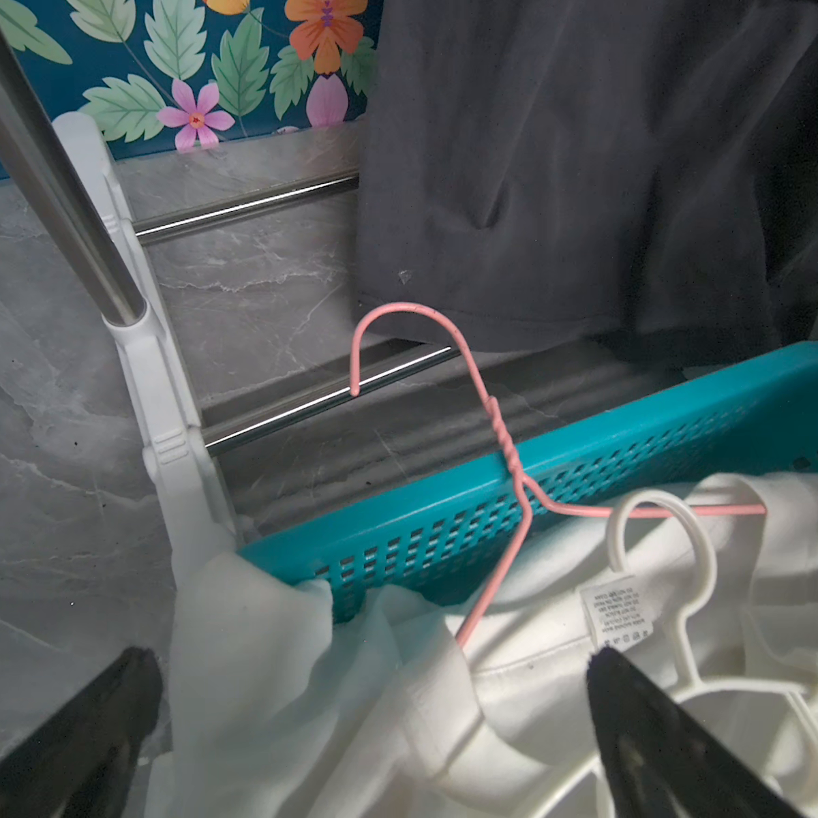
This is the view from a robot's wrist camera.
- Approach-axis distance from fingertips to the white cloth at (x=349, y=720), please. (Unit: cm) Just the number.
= 2.9
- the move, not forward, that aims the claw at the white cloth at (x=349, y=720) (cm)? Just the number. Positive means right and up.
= (-1.0, -6.5)
